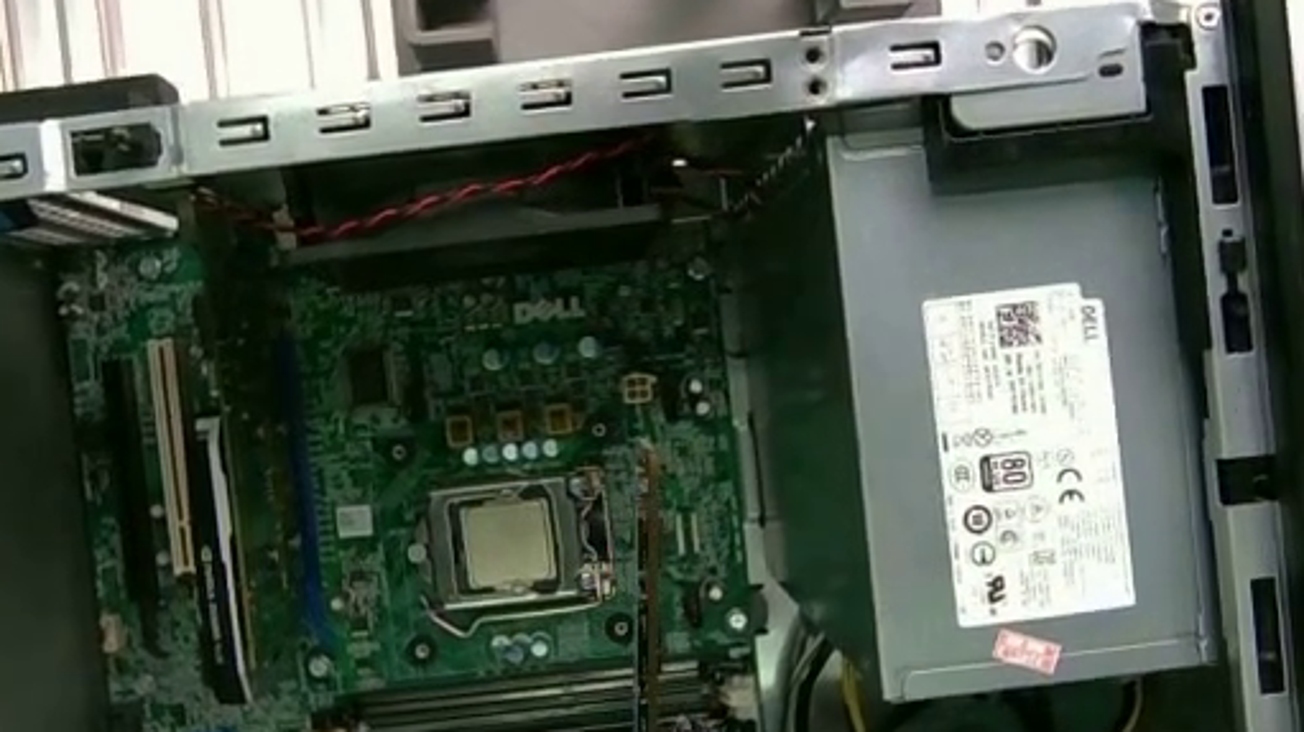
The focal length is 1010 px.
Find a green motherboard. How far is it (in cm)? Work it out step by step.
Pixel: (361, 498)
Edge pixels: (95, 571), (738, 510)
Apparent span = sqrt((738 - 95)**2 + (571 - 510)**2) = 646 px
Real span ~ 24.2 cm
Depth = focal length * real span / apparent span = 1010 * 24.2 / 646 = 37.8 cm
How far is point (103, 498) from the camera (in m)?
0.375
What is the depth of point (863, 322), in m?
0.236
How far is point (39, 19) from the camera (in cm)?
38.5
